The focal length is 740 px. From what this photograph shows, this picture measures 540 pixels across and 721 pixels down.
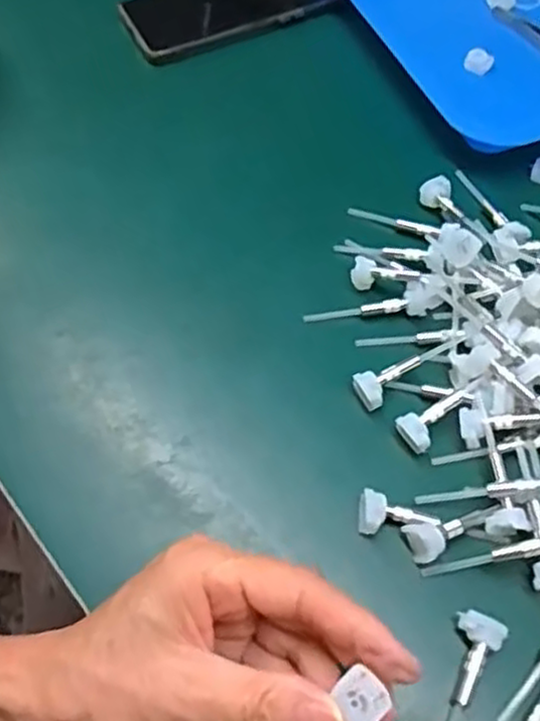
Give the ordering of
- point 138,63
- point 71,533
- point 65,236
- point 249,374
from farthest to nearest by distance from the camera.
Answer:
1. point 138,63
2. point 65,236
3. point 249,374
4. point 71,533

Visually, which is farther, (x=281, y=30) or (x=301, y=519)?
(x=281, y=30)

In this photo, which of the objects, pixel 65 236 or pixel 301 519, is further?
pixel 65 236

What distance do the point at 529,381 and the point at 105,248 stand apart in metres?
0.24

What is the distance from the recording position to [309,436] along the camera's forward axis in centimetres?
37.7

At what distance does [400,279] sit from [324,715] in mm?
230

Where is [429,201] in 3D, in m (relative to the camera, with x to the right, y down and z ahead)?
(0.096, -0.097, 0.447)

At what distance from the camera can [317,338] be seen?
40.3 cm

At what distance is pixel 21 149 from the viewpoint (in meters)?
0.48

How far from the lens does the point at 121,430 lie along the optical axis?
374mm

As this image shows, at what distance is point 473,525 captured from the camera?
0.35 meters

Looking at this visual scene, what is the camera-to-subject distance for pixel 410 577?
13.56 inches

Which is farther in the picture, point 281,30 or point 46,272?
point 281,30

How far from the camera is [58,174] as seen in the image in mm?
470

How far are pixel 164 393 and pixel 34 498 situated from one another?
0.267 ft

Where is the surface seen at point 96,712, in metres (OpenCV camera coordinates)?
(-0.061, 0.120, 0.263)

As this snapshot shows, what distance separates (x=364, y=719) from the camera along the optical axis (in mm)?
260

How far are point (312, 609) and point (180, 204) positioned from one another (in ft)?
0.87

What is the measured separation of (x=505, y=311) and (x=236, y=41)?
30.4 centimetres

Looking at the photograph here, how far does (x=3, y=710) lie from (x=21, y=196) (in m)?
0.31

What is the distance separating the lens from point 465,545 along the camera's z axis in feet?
1.14

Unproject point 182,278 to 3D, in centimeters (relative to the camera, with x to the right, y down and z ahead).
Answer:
(-5.1, -4.8, 42.1)

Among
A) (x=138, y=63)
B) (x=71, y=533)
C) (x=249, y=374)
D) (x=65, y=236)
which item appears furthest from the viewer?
(x=138, y=63)
